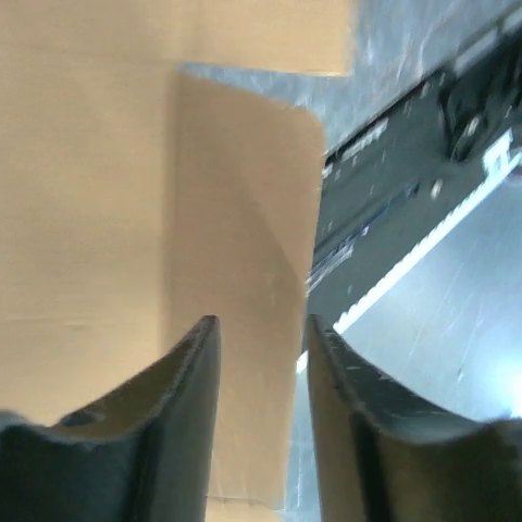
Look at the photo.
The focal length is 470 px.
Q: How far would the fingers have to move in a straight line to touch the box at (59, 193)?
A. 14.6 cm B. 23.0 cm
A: A
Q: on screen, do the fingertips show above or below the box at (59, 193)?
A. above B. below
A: B
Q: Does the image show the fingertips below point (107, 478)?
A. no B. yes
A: A
